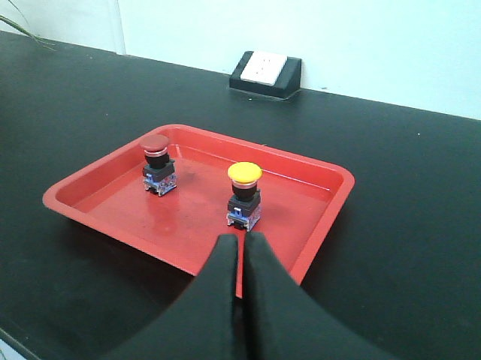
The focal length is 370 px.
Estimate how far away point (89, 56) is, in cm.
110.3
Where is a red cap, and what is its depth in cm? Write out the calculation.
Pixel: (154, 142)
Endpoints: (140, 143), (168, 143)
Size in pixels = 168 − 140 = 28 px
Physical size ≈ 3.7 cm
Distance from the camera = focal length × physical size ÷ size in pixels = 370 × 3.7 ÷ 28 = 48.9 cm
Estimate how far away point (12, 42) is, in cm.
125.2
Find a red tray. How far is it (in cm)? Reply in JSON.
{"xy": [176, 226], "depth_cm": 45.1}
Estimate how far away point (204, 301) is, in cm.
7.7
